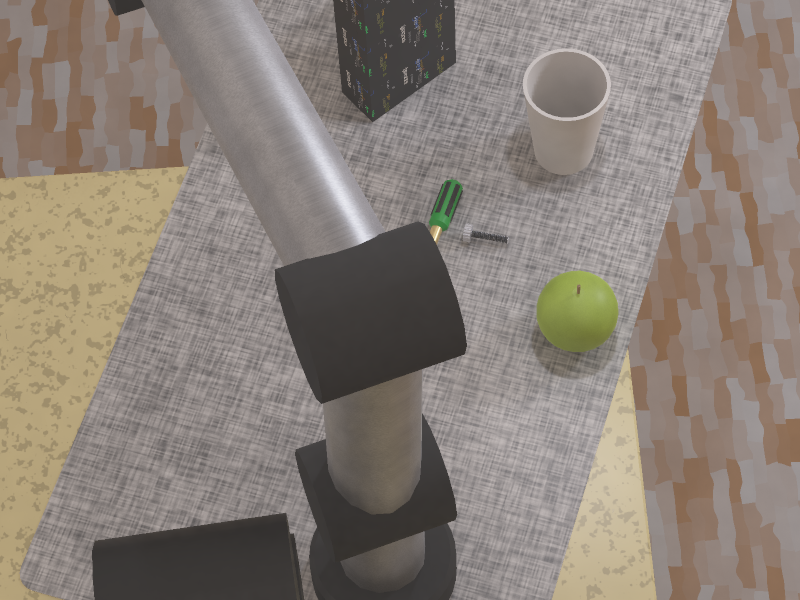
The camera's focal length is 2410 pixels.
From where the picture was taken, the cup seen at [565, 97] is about 1.91m away.
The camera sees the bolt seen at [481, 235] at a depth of 1.88m.
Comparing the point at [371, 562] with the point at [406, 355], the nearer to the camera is the point at [406, 355].
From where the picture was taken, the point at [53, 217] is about 1.92m away.
